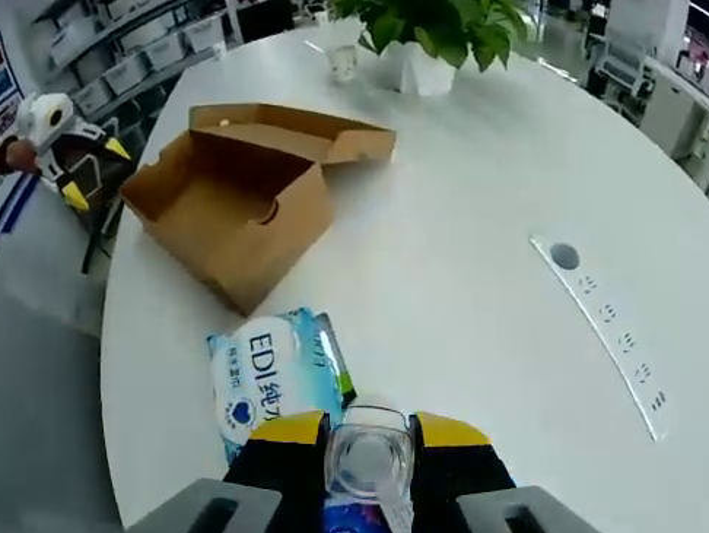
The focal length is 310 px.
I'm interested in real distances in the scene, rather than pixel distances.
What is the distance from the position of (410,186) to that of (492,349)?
0.769ft

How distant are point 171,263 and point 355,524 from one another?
0.37 metres

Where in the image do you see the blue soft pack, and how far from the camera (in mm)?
[273, 374], 204 mm

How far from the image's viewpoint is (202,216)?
407 mm

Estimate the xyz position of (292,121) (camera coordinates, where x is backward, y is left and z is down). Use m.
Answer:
(-0.479, 0.108, -0.246)

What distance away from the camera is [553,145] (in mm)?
436

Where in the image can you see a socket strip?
(609,340)

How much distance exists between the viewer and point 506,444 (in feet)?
0.68

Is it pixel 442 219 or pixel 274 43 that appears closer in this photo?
pixel 442 219

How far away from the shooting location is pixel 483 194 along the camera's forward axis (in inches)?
14.74

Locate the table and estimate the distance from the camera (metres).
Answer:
(470, 260), 0.319 metres

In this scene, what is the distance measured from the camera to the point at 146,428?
0.793 feet

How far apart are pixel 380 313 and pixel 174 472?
270mm

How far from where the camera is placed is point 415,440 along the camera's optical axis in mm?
92

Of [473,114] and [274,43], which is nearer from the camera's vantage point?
[473,114]

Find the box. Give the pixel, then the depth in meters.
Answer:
(244, 194), 0.421 meters

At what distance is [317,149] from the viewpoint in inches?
14.32

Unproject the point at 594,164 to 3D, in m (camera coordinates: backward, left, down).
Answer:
(-0.403, -0.422, -0.185)

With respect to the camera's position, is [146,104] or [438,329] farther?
[146,104]

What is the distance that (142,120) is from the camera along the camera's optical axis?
177.4cm

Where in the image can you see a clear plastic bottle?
(365, 462)

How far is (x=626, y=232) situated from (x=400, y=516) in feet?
1.48
